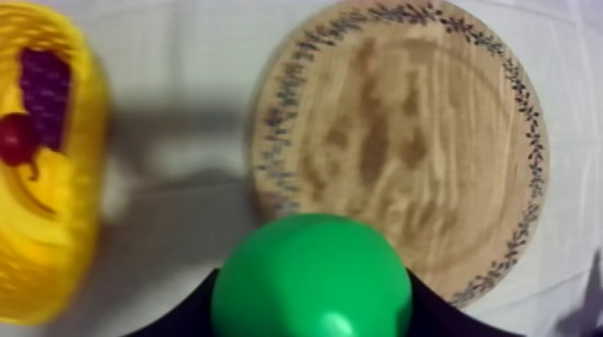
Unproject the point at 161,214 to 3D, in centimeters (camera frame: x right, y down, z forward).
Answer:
(-10.4, 3.2, 24.5)

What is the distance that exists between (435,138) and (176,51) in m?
0.21

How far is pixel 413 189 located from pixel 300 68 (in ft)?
0.41

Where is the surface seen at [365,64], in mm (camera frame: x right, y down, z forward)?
(49, -81, 252)

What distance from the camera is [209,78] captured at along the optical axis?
0.791 feet

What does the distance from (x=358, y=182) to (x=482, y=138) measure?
0.12m

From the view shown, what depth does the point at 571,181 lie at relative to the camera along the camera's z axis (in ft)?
0.91

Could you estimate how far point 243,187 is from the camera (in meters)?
0.25

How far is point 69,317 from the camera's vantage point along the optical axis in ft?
0.79

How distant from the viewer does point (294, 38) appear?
24.6 centimetres

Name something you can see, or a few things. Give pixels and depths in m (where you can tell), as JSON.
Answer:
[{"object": "banana", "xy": [39, 183]}, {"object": "basket", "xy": [54, 224]}, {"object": "board", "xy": [405, 143], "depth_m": 0.259}, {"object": "pear", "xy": [310, 278]}]

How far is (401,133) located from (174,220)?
0.18m

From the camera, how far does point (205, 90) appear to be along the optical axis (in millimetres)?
241

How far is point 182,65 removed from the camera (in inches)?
9.38

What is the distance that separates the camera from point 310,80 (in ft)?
0.82
